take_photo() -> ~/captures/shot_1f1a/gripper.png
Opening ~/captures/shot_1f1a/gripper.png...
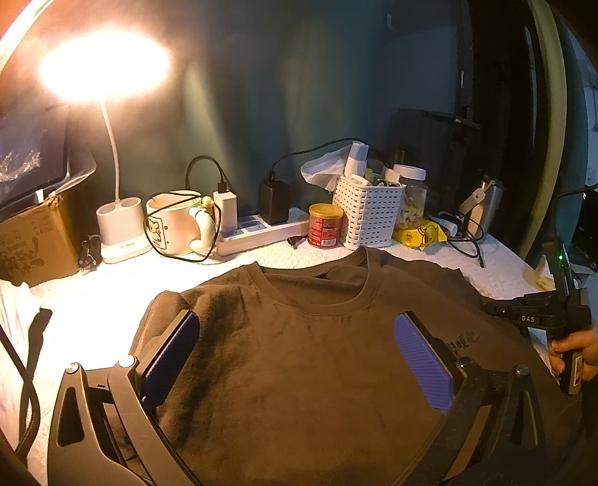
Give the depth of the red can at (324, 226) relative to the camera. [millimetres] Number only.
366
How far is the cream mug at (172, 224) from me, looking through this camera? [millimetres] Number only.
305
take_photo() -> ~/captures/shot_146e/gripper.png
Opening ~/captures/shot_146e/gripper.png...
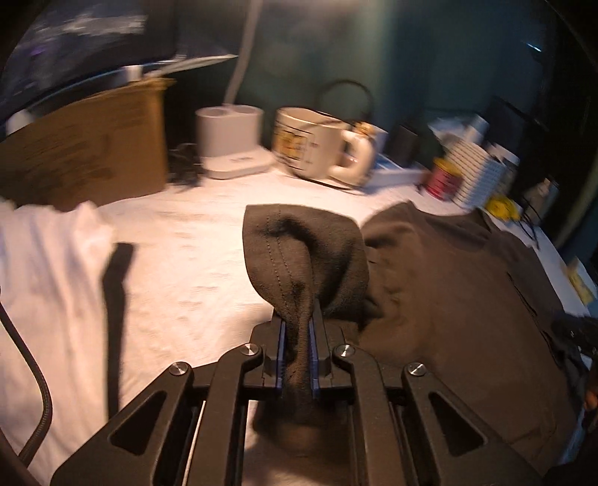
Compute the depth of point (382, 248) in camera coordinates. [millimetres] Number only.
212
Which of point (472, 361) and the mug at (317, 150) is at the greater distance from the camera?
mug at (317, 150)
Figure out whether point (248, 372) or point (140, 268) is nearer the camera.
point (248, 372)
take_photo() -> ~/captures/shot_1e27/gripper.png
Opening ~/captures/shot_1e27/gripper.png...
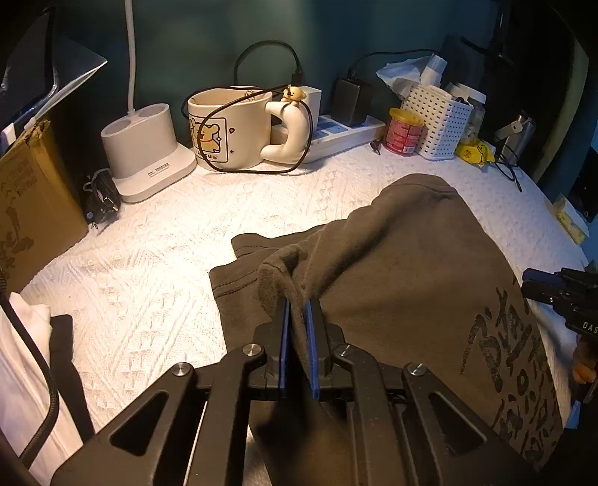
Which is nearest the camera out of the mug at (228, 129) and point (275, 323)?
point (275, 323)
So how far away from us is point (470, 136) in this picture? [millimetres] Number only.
301
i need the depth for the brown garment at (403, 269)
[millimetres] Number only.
158
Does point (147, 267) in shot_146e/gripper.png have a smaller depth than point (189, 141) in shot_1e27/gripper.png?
yes
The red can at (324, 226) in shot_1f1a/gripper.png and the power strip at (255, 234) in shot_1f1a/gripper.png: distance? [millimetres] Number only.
113
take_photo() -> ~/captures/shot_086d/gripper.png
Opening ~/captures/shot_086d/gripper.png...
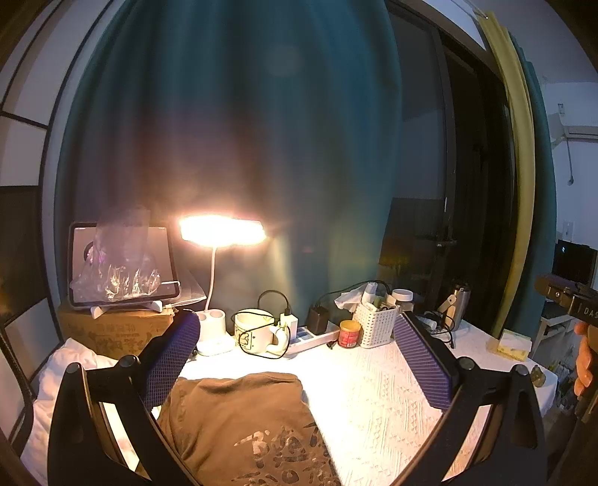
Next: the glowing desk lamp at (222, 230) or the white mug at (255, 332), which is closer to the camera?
glowing desk lamp
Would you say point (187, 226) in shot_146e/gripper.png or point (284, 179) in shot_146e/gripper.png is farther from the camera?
point (284, 179) in shot_146e/gripper.png
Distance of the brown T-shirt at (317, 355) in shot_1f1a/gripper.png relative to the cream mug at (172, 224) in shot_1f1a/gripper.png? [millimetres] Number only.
268
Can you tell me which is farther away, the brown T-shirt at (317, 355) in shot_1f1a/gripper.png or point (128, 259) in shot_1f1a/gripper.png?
point (128, 259) in shot_1f1a/gripper.png
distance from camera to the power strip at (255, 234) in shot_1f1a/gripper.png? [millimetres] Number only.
362
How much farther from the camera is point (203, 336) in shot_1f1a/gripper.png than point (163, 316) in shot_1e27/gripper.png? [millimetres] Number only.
38
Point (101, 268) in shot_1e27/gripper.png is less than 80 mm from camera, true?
no
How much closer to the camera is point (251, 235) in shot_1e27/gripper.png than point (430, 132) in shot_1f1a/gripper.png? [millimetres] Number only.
326
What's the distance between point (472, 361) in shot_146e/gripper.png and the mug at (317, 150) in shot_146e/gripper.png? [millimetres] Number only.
299
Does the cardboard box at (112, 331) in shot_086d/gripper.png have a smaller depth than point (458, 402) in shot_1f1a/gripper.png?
no
